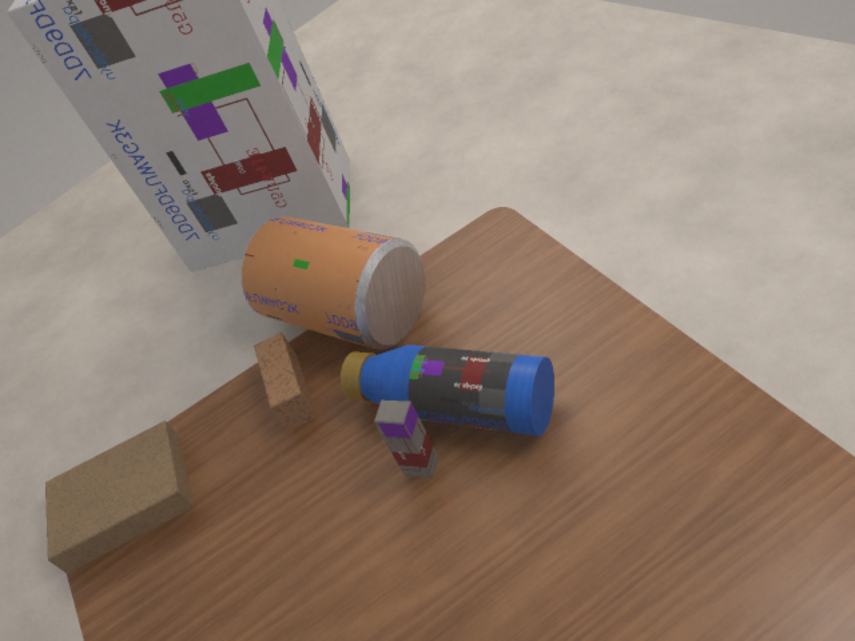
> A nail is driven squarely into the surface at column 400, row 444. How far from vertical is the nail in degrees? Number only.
90
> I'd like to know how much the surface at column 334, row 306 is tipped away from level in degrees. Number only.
61
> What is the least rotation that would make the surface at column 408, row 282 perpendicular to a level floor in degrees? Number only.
0
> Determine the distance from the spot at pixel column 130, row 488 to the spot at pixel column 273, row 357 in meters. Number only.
0.120
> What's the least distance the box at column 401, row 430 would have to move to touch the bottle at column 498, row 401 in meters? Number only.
0.014
